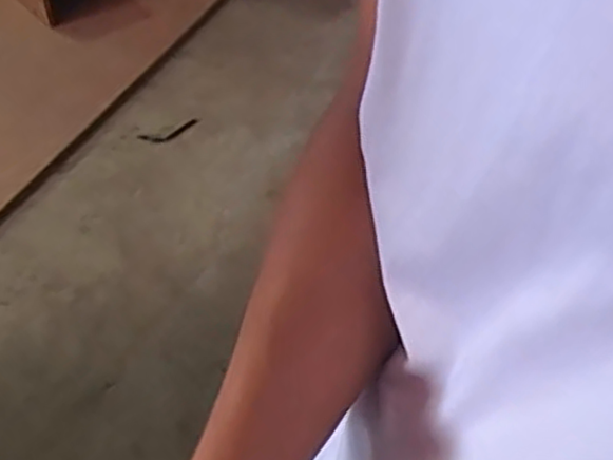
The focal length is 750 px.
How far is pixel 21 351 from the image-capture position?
1.57 metres

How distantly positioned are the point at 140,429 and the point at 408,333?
124.5 cm

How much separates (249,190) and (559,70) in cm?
171.2

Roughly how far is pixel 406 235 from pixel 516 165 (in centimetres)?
7.5

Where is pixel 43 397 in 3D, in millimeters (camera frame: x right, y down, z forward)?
(-522, 332, 1482)

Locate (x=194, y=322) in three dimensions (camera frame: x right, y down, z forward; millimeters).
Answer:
(-246, 202, 1646)

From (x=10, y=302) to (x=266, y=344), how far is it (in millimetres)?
1497

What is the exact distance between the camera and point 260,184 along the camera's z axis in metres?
1.93

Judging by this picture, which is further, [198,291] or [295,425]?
[198,291]

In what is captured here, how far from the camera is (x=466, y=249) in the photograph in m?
0.28

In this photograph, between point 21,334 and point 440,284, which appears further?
point 21,334

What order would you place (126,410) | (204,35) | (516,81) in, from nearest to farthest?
(516,81) → (126,410) → (204,35)

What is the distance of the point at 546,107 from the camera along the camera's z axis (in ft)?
0.72

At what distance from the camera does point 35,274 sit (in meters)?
1.71

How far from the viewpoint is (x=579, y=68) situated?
20.6cm

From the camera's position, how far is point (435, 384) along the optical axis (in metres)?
0.32

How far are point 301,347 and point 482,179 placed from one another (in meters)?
0.11

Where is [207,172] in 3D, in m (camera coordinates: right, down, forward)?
(-0.266, -0.154, 2.010)

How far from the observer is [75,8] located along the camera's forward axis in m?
2.35

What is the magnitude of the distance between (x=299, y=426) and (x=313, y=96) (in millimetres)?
1920

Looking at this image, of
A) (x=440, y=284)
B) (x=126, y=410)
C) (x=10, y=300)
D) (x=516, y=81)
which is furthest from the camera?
(x=10, y=300)

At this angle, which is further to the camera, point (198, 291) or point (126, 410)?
point (198, 291)

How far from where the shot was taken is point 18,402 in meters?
1.47
